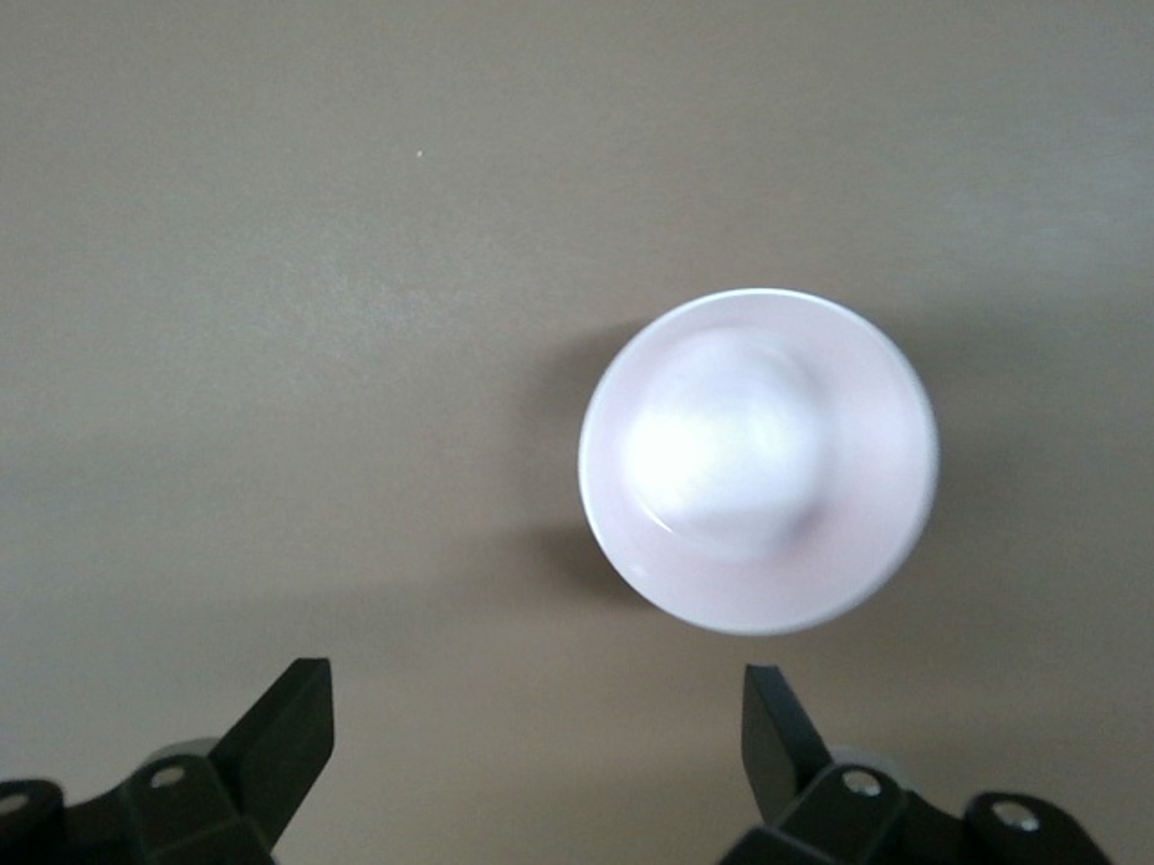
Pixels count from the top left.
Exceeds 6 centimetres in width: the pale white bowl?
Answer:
Yes.
